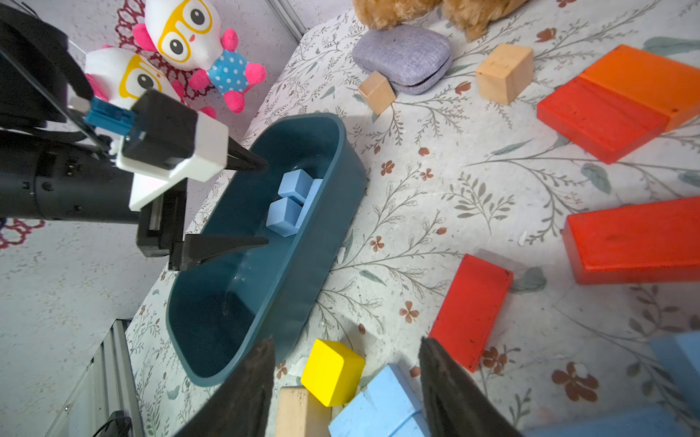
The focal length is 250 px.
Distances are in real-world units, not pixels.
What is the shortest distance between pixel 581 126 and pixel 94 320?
2.499ft

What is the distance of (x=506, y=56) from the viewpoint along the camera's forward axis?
0.198 m

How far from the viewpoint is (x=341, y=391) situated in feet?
0.553

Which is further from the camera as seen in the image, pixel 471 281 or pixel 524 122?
pixel 524 122

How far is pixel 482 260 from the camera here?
6.25 inches

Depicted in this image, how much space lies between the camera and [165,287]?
43.5 centimetres

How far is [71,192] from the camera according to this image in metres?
0.171

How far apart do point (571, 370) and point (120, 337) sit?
2.128 feet

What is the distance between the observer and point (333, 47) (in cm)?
46.2

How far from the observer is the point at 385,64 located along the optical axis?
0.276 m

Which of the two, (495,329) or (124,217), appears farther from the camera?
(124,217)

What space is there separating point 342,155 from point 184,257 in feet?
0.500

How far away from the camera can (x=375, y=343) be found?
0.190m

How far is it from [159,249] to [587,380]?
0.287m

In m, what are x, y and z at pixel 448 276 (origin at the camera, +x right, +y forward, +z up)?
(0.075, 0.181, -0.043)

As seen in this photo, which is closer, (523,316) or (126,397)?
(523,316)

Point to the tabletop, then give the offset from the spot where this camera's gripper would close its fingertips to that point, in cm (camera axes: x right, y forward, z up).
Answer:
(436, 212), offset (7.5, 11.2, 5.2)

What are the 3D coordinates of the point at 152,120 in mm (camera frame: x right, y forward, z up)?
(-106, 132, 47)
